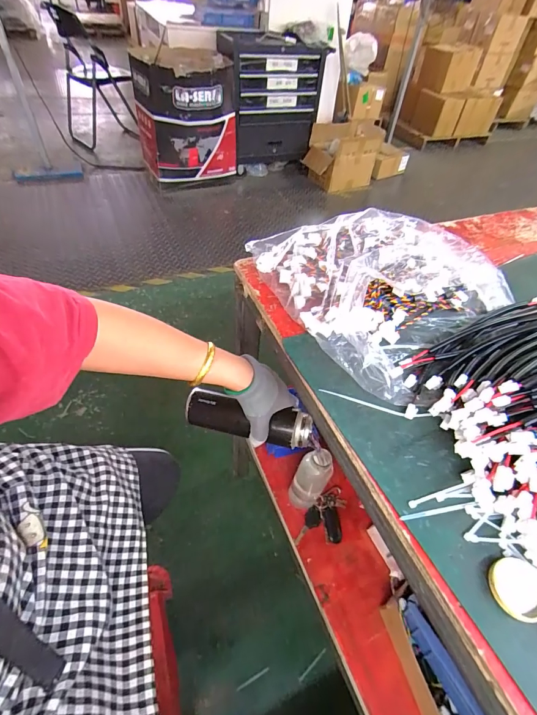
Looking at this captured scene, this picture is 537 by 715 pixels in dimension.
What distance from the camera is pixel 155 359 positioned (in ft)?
1.289

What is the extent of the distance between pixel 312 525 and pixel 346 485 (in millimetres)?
110

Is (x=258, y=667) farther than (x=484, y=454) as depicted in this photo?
Yes

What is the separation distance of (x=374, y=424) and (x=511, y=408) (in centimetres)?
12.7

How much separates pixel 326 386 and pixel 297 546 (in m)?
0.416

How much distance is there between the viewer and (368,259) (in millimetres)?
468

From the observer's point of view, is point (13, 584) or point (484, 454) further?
point (13, 584)

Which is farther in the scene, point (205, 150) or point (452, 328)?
point (205, 150)

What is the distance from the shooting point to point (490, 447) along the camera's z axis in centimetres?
31.1

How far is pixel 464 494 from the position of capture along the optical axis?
32.5cm

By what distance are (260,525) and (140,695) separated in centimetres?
59.9

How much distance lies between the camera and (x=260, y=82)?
6.919ft

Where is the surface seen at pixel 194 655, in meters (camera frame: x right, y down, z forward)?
(-0.172, 0.694, 0.817)

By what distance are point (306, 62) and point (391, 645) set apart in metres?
2.669

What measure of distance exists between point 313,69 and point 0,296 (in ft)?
8.399

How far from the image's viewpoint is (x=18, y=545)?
38.7 centimetres

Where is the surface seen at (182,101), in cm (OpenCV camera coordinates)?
(-46.7, -139.5, 190.8)

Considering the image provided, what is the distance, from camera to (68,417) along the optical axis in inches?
45.90

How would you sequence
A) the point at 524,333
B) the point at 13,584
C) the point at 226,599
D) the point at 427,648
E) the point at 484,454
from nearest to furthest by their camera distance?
the point at 484,454, the point at 13,584, the point at 524,333, the point at 427,648, the point at 226,599

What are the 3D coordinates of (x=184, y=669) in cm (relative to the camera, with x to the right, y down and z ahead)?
(-19.1, 71.0, 79.8)

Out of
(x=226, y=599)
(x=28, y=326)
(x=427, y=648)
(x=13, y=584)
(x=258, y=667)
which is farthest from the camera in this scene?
(x=226, y=599)

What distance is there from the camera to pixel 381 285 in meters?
0.465

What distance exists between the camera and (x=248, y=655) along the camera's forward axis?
0.825 m
